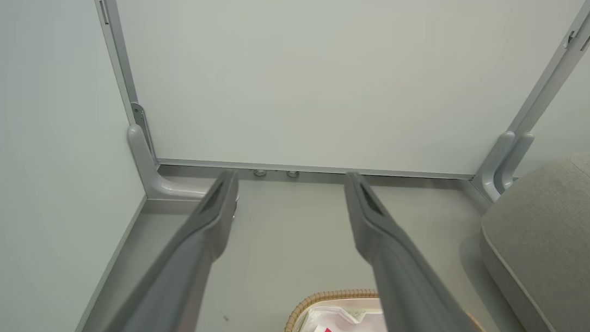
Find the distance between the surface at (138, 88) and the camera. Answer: It's about 0.568 metres away.
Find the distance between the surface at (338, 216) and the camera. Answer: It's about 0.719 metres away.
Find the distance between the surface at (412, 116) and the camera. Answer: It's about 0.674 metres away.
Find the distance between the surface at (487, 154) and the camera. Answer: It's about 0.770 metres away.
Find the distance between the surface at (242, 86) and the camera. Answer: It's about 0.589 metres away.
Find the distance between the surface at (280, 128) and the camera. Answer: It's about 0.665 metres away.
